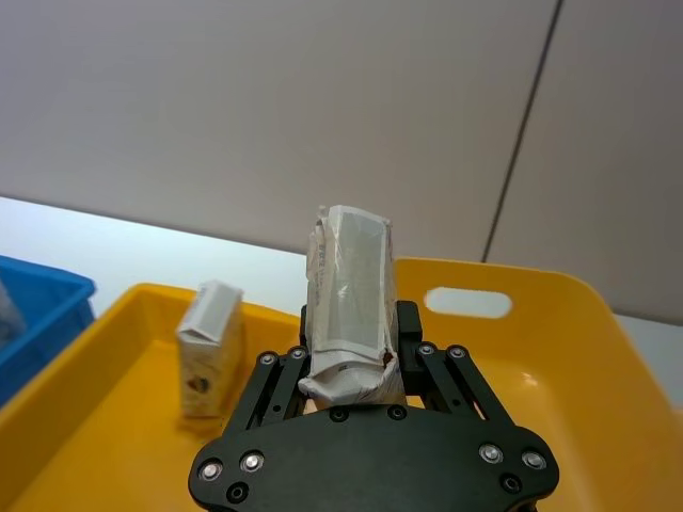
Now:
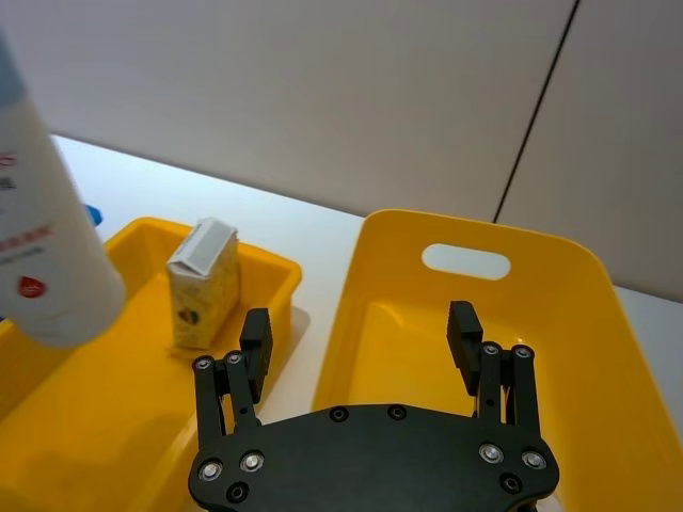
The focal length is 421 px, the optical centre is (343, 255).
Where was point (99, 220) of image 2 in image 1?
[92, 290]
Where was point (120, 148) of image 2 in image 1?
[108, 215]
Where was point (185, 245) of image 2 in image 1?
[193, 312]
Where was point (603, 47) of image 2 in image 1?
[574, 94]
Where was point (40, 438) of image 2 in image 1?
out of view
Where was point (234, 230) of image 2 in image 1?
[240, 292]
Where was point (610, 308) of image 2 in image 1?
[618, 339]
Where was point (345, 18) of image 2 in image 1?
[330, 81]
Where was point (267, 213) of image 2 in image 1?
[263, 270]
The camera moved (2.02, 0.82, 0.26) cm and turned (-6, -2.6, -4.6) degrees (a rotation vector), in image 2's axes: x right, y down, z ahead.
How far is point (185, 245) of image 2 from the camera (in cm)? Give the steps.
Same point in image 1: (193, 312)
Lens distortion: small
Corrected for the turn = (193, 312) rotated by (6, 2.6, 4.6) degrees = (213, 256)
Shift in x = 213 - 185 = 28 px
Pixels from centre = 213 - 343 = -130 px
Depth = (focal length * move right - pixels from centre * move ahead) / shift = (421 * 2.02 - (-130) * 0.26) / 28 = (850.42 - (-33.8)) / 28 = 884.22 / 28 = 31.6 cm
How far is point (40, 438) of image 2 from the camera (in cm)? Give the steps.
Same point in image 1: out of view, so can't triangulate
Estimated depth ≈ 31.0 cm
